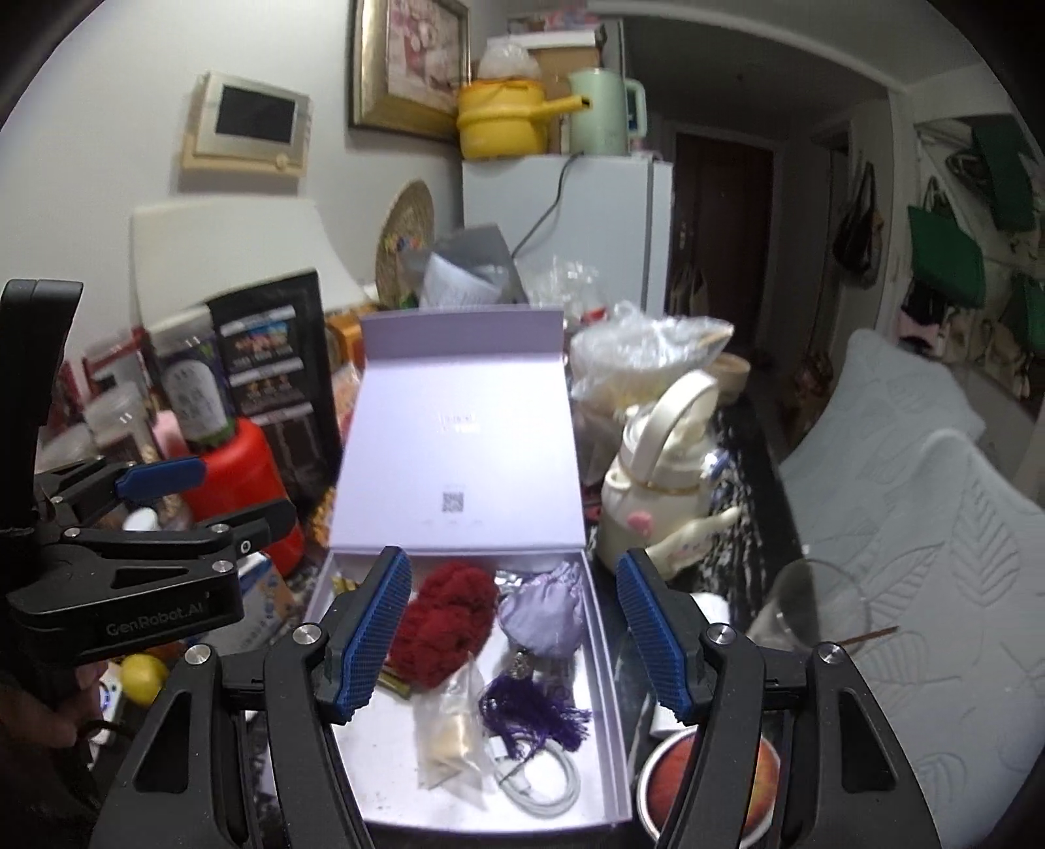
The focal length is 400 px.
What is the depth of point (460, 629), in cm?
26.7
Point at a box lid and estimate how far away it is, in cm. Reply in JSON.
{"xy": [458, 452], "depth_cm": 37.4}
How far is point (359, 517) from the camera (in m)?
0.34
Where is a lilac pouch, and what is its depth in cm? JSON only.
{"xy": [542, 617], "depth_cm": 25.5}
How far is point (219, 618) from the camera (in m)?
0.09
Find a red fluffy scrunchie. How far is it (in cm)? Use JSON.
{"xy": [444, 626], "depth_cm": 26.1}
